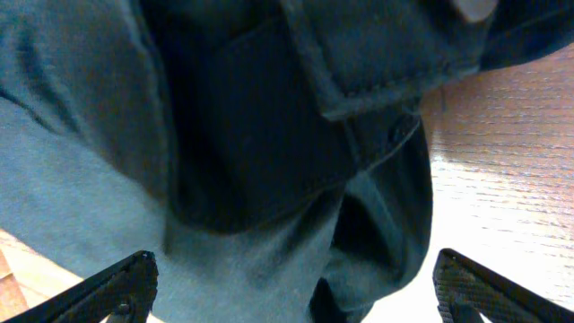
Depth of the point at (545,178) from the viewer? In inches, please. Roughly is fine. roughly 5 in
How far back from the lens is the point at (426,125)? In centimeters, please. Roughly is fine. roughly 13 cm
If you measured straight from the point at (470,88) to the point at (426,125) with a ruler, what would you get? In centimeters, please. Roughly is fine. roughly 2 cm
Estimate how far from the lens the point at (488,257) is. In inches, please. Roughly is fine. roughly 5 in
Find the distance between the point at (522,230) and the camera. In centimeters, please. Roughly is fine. roughly 13 cm
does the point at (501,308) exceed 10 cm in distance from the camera no
